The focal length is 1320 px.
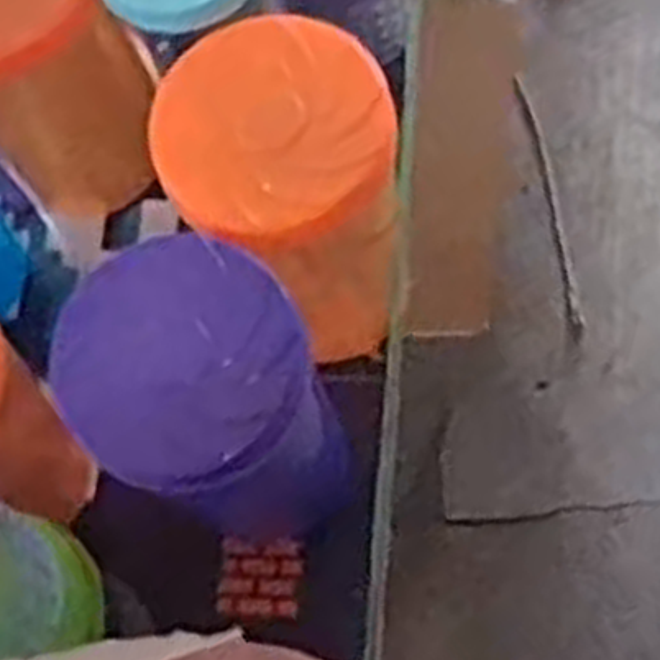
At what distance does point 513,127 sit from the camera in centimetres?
156.9

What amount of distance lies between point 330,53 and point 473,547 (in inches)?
33.87

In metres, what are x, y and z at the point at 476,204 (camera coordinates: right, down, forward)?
(0.173, -0.147, 1.556)

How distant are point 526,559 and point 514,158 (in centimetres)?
47.3

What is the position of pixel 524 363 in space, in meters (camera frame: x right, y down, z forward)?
(0.217, 0.037, 1.461)

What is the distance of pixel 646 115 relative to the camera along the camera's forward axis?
1569mm

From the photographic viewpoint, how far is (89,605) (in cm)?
66.1

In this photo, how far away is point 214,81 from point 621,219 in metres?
0.94

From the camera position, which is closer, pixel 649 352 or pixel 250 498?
pixel 250 498

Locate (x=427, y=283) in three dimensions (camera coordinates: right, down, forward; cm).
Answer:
(10.6, -5.1, 143.4)

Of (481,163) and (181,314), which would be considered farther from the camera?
(481,163)

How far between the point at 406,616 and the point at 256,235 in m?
0.84

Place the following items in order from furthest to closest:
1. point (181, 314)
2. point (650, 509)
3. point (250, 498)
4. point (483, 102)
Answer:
point (483, 102) > point (650, 509) > point (250, 498) > point (181, 314)

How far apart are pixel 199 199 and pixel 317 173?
59 mm

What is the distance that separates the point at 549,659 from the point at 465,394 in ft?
1.00

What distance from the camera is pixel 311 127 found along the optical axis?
66.3 centimetres

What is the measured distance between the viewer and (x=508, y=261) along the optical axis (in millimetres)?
1524

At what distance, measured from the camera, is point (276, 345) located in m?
0.63

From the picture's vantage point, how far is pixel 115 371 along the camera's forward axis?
626 millimetres

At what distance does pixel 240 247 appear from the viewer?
648 millimetres

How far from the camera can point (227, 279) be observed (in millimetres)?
626

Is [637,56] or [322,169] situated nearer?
[322,169]

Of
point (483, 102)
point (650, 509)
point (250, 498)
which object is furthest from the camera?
point (483, 102)
